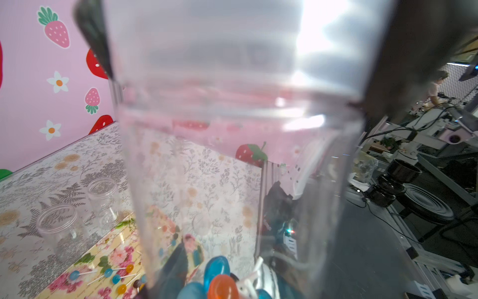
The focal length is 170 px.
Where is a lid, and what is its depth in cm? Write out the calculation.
Pixel: (57, 218)
Edges: (51, 206), (61, 230)
Size in pixels = √((61 - 51)² + (230 - 206)²) = 26 px
Physical size ≈ 6.4 cm
Depth = focal length · physical size / size in pixels = 170 · 6.4 / 26 = 41.8 cm
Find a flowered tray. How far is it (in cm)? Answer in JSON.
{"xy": [117, 251], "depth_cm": 37.4}
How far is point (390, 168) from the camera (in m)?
0.672
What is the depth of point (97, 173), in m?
0.532
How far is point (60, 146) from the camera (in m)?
0.575
